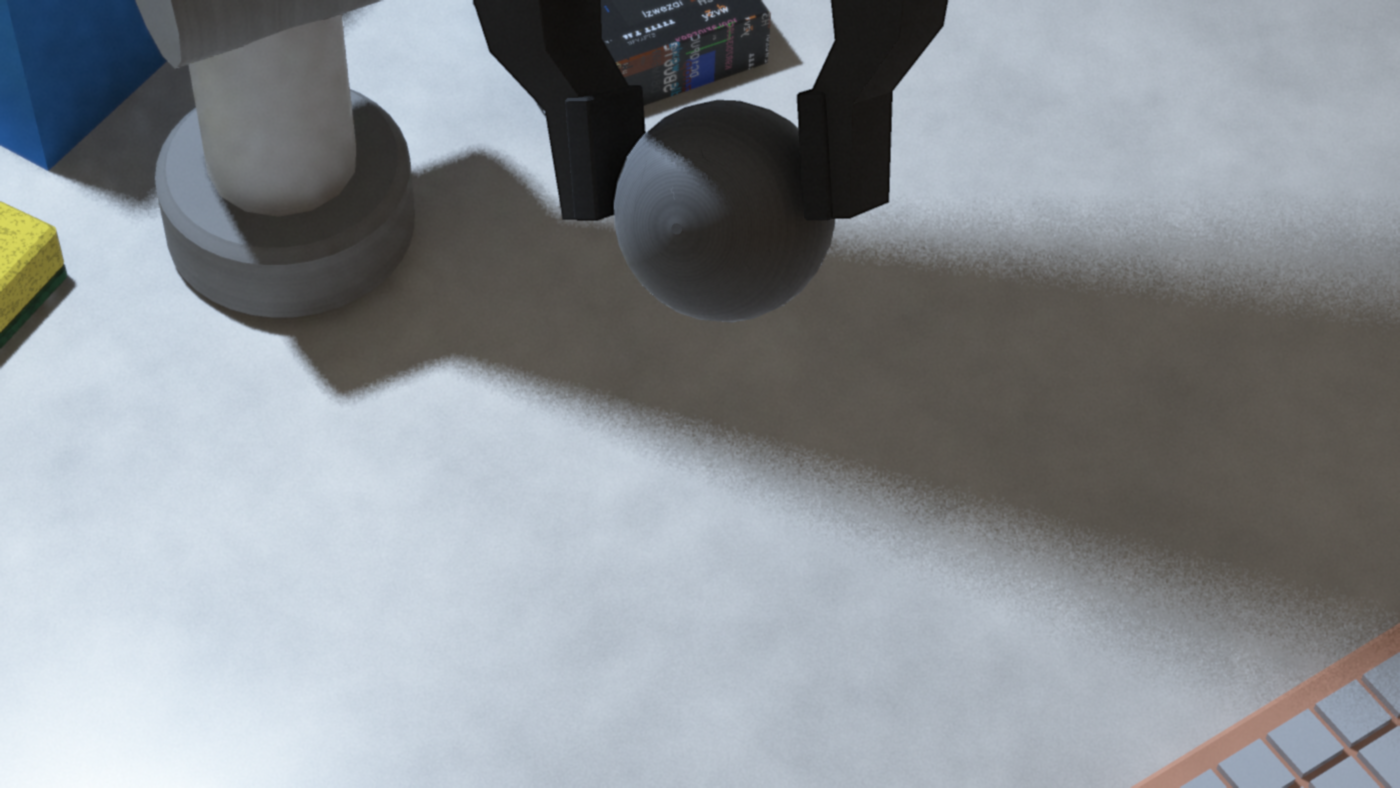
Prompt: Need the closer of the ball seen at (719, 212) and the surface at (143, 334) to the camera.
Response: The ball seen at (719, 212)

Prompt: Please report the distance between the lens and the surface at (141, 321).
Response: ~883 millimetres

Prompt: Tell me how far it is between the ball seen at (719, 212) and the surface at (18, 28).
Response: ~454 millimetres

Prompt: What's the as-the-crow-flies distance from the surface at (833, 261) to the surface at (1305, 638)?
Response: ~207 millimetres

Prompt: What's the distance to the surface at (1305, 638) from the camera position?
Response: ~819 millimetres

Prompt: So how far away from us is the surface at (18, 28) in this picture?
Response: ~870 millimetres

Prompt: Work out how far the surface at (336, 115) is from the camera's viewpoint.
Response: ~848 millimetres

